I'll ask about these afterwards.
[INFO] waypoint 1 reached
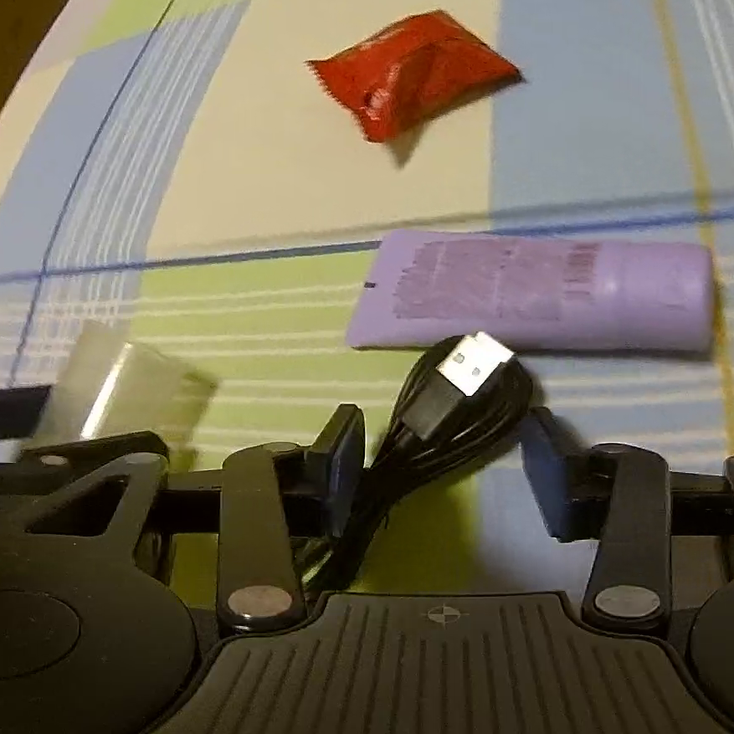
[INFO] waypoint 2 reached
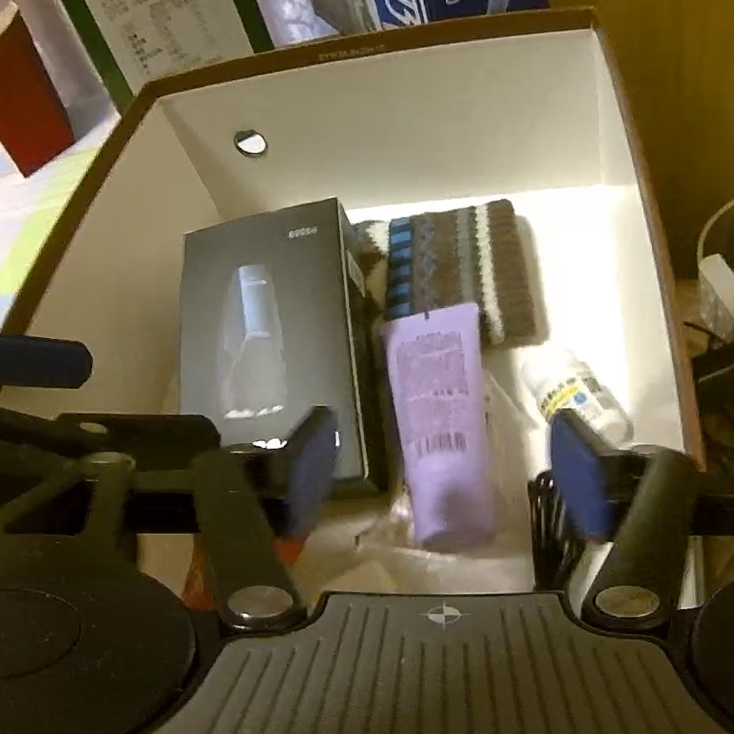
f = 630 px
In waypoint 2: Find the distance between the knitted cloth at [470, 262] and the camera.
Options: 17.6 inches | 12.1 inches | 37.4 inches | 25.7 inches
12.1 inches
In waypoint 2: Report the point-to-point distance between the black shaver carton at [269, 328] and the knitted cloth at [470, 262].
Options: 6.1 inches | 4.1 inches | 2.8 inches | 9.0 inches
4.1 inches
